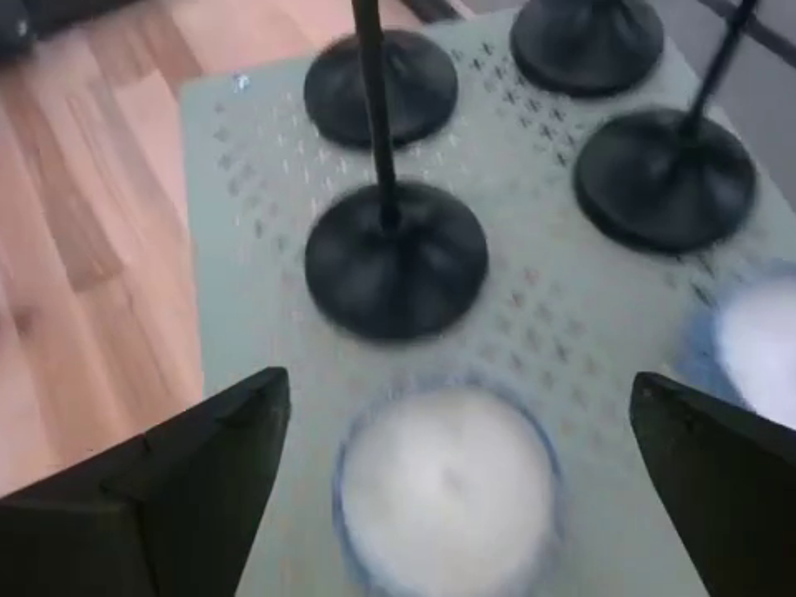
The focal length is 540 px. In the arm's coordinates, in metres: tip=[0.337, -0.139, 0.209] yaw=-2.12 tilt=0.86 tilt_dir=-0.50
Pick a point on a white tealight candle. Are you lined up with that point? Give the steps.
White tealight candle: at (448, 486)
Going straight down, the gripper lands at: (458, 438)
Error right in the image: about -0.003 m
Error up in the image: about -0.012 m
Image right, in the arm's axes = (cos(yaw), sin(yaw)) = (cos(-2.12), sin(-2.12)) = (-0.522, -0.853)
Image up, in the arm's axes = (-sin(yaw), cos(yaw)) = (0.853, -0.522)
Move = error right * image right + error up * image up = -0.003 * (-0.522, -0.853) + (-0.012) * (0.853, -0.522) = (-0.009, 0.009) m
Goal = tip + move = (0.337, -0.139) + (-0.009, 0.009) = (0.328, -0.130) m
Distance to move = sqrt((-0.009)^2 + 0.009^2) = 0.013 m
Lined up (within 0.02 m)? 0.013 < 0.02, so yes
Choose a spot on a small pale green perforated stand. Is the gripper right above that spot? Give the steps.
Small pale green perforated stand: at (237, 199)
Going straight down, the gripper lands at: (458, 438)
Error right in the image: about -0.085 m
Error up in the image: about 0.107 m
Image right, in the arm's axes = (cos(yaw), sin(yaw)) = (cos(-2.12), sin(-2.12)) = (-0.522, -0.853)
Image up, in the arm's axes = (-sin(yaw), cos(yaw)) = (0.853, -0.522)
Move = error right * image right + error up * image up = -0.085 * (-0.522, -0.853) + 0.107 * (0.853, -0.522) = (0.136, 0.017) m
Goal = tip + move = (0.337, -0.139) + (0.136, 0.017) = (0.473, -0.122) m
Distance to move = sqrt(0.136^2 + 0.017^2) = 0.137 m
Lined up (within 0.02 m)? 0.137 >= 0.02, so no
